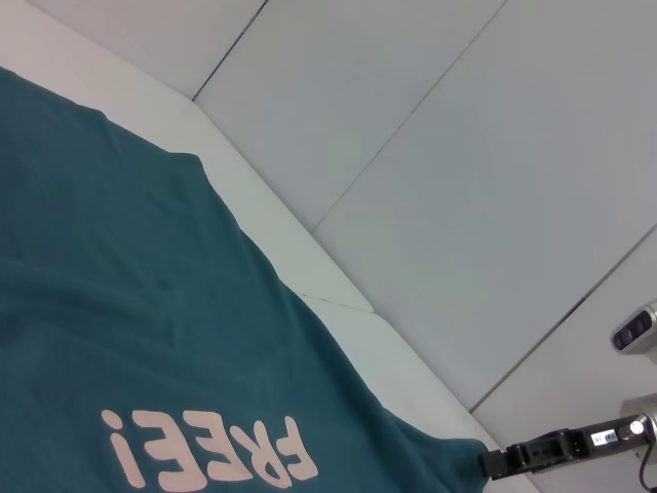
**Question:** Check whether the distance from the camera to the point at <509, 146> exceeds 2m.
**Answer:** No

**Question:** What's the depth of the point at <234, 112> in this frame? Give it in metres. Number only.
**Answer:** 1.138

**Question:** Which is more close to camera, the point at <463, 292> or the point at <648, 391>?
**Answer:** point at <648, 391>

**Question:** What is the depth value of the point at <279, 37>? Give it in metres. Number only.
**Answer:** 1.102

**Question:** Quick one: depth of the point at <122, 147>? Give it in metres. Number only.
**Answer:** 0.686

